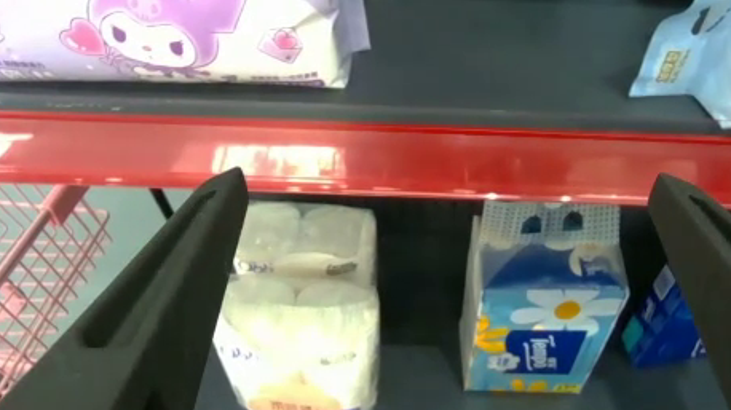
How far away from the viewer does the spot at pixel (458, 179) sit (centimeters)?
29.0 cm
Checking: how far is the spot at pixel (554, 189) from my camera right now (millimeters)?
286 mm
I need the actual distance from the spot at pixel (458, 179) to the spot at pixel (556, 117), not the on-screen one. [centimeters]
6.4 cm
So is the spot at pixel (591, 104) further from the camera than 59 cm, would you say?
no
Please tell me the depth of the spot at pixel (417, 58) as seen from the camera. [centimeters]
32.6 cm
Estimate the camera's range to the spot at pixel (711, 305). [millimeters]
94 mm
